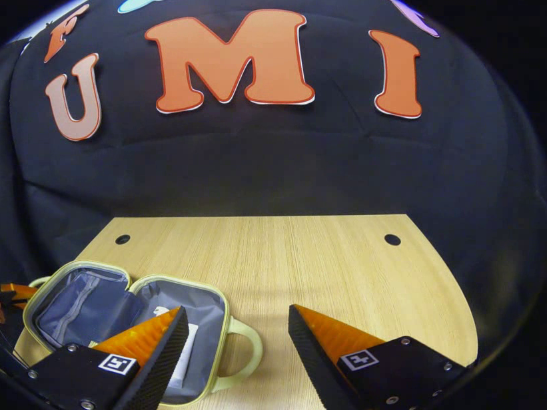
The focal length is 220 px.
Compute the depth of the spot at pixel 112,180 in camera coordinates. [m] 0.511
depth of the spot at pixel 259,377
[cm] 24.3
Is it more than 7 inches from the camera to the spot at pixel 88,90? Yep
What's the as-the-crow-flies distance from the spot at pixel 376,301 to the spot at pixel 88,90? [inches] 35.8
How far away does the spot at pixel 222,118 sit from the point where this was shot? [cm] 43.5
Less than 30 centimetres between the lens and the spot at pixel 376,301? Nope
